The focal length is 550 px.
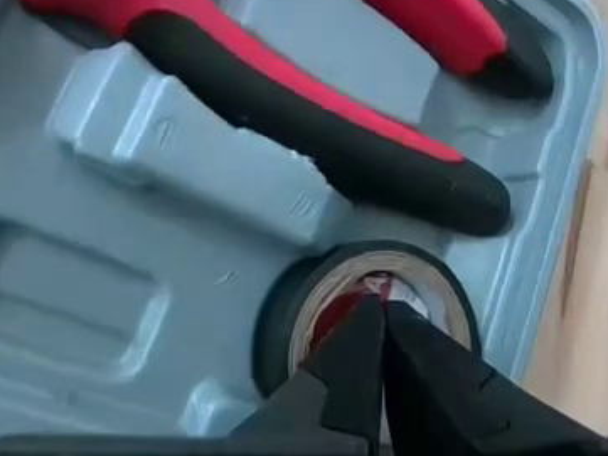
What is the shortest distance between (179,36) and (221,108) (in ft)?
0.043

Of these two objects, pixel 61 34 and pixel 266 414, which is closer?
pixel 266 414

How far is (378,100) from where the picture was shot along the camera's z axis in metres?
0.111

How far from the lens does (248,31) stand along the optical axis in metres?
0.099

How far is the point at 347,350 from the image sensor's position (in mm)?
81

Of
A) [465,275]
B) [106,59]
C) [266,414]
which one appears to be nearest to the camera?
[266,414]

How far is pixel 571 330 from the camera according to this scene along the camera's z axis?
0.141 m

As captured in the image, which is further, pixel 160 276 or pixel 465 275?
pixel 465 275

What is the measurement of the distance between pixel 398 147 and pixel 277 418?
61 millimetres

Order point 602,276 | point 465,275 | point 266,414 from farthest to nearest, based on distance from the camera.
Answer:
point 602,276 → point 465,275 → point 266,414

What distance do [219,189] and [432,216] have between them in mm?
47

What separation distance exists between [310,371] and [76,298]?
0.044 metres

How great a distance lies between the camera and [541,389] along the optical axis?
137 mm

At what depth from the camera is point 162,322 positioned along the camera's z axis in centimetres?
9.7

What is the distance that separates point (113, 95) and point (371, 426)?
0.061 meters

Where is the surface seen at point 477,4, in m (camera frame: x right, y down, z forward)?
(0.036, -0.047, 0.112)

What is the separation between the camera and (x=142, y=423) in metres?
0.096

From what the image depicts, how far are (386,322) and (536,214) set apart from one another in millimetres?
53

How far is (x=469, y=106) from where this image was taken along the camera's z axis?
4.96 inches

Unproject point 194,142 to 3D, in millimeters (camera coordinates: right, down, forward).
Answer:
(-18, -14, 89)

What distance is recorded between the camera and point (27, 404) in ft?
0.290

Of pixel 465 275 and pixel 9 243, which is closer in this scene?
pixel 9 243

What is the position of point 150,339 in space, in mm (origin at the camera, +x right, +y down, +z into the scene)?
(-27, 20, 97)
